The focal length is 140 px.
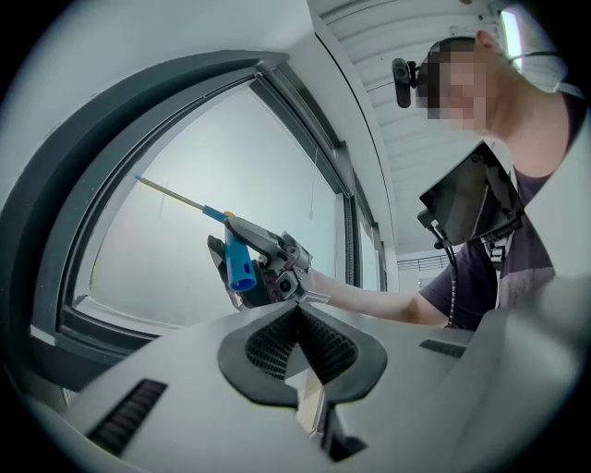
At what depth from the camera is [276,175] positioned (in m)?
0.46

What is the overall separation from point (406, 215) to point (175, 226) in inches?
128.30

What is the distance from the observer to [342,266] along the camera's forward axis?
2.230 ft

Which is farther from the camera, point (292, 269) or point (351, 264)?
point (351, 264)

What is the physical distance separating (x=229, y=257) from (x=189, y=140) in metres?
0.30

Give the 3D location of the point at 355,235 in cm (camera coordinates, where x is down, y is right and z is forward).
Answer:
(-0.1, 33.9, 74.1)

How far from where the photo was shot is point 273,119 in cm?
48.7

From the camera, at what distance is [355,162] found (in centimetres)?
139.4

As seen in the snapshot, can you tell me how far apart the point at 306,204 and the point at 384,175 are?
5.278ft

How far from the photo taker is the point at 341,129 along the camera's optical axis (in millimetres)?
1097

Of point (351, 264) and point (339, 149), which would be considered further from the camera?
point (339, 149)

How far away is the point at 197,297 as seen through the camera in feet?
0.70

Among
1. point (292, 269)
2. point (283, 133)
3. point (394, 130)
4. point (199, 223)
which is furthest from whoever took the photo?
point (394, 130)

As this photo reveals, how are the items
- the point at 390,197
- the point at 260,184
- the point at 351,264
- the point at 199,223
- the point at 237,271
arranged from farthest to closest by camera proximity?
the point at 390,197, the point at 351,264, the point at 260,184, the point at 199,223, the point at 237,271

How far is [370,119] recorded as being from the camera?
3.285 feet

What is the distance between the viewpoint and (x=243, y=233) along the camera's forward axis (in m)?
0.17

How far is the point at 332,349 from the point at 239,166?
0.41 metres

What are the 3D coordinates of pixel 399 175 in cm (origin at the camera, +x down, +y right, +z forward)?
(-87.4, 150.7, 165.3)

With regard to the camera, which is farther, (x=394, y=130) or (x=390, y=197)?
(x=390, y=197)

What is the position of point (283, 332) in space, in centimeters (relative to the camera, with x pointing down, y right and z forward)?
(6.6, -0.8, 8.3)

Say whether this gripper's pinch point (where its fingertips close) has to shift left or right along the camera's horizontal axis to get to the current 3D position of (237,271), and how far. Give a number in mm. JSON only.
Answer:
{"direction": "left", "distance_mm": 71}

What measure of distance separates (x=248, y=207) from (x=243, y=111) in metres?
0.35

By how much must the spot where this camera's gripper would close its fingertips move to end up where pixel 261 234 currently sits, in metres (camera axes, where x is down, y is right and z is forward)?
(-0.055, -0.053, 0.075)

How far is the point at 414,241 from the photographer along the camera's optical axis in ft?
10.40

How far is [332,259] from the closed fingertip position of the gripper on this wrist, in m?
0.64

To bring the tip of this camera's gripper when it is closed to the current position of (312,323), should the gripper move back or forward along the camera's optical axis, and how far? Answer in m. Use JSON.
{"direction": "back", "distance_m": 0.026}

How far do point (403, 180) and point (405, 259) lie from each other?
10.079ft
